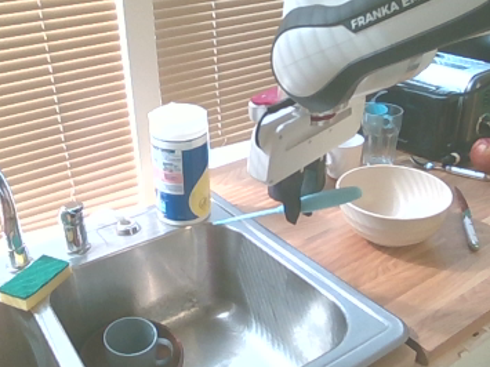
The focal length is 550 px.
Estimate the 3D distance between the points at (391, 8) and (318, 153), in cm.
29.9
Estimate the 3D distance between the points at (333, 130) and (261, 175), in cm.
13.2
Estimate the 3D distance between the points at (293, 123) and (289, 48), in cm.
15.0
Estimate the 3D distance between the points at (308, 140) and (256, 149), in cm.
7.7
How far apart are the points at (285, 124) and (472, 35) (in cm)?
25.4
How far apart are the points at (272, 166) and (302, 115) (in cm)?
7.3
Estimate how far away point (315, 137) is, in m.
0.69
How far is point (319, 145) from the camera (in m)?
0.70
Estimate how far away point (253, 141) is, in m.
0.65
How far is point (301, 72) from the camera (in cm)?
50.5
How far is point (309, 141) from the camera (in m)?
0.68
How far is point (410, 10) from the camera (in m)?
0.42
